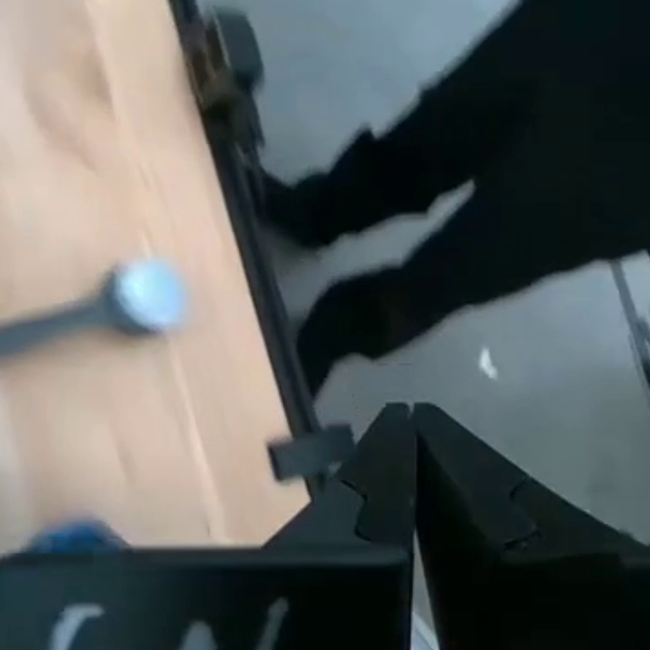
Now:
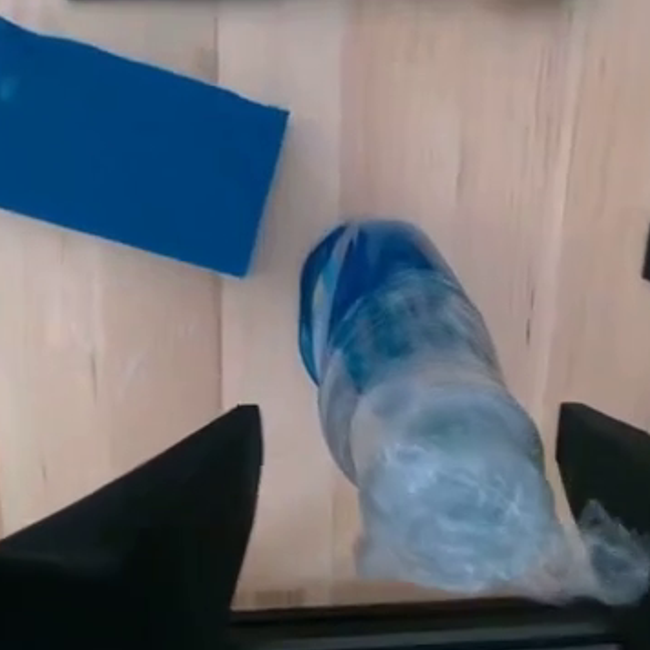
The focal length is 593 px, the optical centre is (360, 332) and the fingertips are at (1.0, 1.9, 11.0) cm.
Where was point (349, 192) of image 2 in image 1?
[41, 505]
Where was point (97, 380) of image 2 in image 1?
out of view
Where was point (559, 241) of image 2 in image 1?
[211, 482]
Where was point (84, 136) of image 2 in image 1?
out of view
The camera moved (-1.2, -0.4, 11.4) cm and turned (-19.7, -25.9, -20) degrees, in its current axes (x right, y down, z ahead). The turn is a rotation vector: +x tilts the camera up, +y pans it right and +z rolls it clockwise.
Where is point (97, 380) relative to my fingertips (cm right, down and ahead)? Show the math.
Same point in image 1: out of view, so can't triangulate
Estimated depth ~ 23.6 cm
Right of the camera = (x - centre x) * depth / focal length = (97 - 360) * 23.6 / 593 = -10.5 cm
Down from the camera = (y - centre y) * depth / focal length = (380 - 332) * 23.6 / 593 = 1.9 cm
Offset = (right, down, depth) - fingertips = (-10.5, 1.9, 23.6) - (1.0, 1.9, 11.0) = (-11.5, 0.0, 12.6) cm
If I closed now, would that point be between the fingertips? no
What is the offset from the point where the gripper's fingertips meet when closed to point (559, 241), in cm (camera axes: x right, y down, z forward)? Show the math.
Same point in image 1: (211, 482)
Lens distortion: small
Corrected for the turn = (211, 482) rotated by (19.7, 25.9, 20) degrees = (476, 264)
Disparity in x = 476 - 559 = -83 px
Pixels from centre = 476 - 360 = 116 px
Depth = (focal length * move right - pixels from centre * move ahead) / disparity = (593 * (-1.2) - 116 * 11.4) / (-83) = (-711.6 - 1322.4) / (-83) = -2034 / (-83) = 24.5 cm
Right of the camera = (x - centre x) * depth / focal length = (559 - 360) * 24.5 / 593 = 8.2 cm
Down from the camera = (y - centre y) * depth / focal length = (241 - 332) * 24.5 / 593 = -3.8 cm
Offset = (right, down, depth) - fingertips = (8.2, -3.8, 24.5) - (1.0, 1.9, 11.0) = (7.2, -5.7, 13.5) cm
If I closed now, would that point be between the fingertips? no
